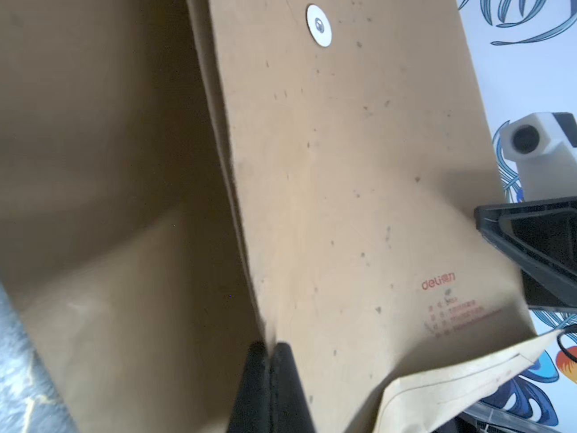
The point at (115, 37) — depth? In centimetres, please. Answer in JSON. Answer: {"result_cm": 9.8}
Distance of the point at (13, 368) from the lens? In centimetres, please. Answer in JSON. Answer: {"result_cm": 10.1}
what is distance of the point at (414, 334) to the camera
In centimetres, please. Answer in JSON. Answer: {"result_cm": 18.6}
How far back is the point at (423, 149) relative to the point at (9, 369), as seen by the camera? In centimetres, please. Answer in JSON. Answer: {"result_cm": 10.7}
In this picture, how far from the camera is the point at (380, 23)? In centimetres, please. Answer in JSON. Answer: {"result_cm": 19.3}
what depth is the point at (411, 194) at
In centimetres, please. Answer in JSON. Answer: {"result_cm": 19.5}
